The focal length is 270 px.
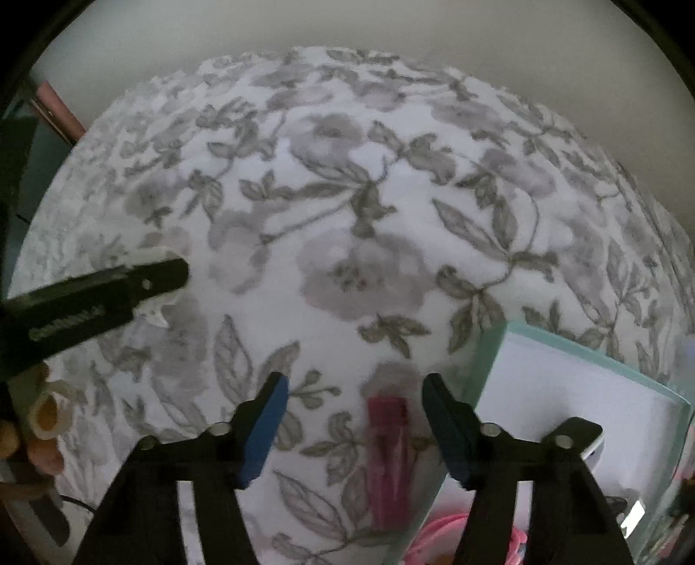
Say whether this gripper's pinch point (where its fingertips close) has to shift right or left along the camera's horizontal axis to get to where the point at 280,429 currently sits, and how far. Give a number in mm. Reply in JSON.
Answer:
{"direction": "left", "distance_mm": 41}

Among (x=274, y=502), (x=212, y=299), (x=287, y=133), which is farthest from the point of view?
(x=287, y=133)

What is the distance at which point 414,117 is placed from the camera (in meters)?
0.180

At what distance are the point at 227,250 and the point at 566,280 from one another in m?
0.232

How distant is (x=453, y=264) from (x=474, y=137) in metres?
0.125

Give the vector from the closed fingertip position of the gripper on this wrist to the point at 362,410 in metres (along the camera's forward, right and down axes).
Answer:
(0.006, 0.004, 0.019)

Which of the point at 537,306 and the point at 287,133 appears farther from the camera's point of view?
the point at 287,133

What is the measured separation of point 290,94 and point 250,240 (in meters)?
0.171

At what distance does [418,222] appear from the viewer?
15.5cm

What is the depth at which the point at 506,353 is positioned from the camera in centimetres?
13.3

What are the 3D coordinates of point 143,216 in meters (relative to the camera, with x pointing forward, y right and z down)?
(0.177, -0.189, -0.082)

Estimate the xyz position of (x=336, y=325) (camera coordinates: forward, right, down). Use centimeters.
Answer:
(14.6, -0.9, 1.0)

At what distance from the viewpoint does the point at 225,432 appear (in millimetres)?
69

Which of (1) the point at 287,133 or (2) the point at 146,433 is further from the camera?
(1) the point at 287,133

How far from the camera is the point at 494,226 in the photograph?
0.491 ft

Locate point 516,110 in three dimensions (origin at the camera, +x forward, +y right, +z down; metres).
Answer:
(0.182, 0.171, -0.205)

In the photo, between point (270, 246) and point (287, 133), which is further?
point (287, 133)

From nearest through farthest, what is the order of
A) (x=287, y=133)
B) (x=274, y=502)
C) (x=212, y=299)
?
1. (x=274, y=502)
2. (x=212, y=299)
3. (x=287, y=133)

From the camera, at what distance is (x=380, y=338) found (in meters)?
0.143

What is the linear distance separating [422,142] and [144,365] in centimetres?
26.5

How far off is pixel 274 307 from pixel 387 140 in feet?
0.484

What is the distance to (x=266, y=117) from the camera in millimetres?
191

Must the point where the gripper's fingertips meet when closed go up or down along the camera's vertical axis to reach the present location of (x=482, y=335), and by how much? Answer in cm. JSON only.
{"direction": "up", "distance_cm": 2.0}

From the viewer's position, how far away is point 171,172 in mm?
180

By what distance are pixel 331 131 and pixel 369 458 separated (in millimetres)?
230

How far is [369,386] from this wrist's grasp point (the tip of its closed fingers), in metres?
0.014

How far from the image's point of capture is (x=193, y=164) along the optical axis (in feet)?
0.588
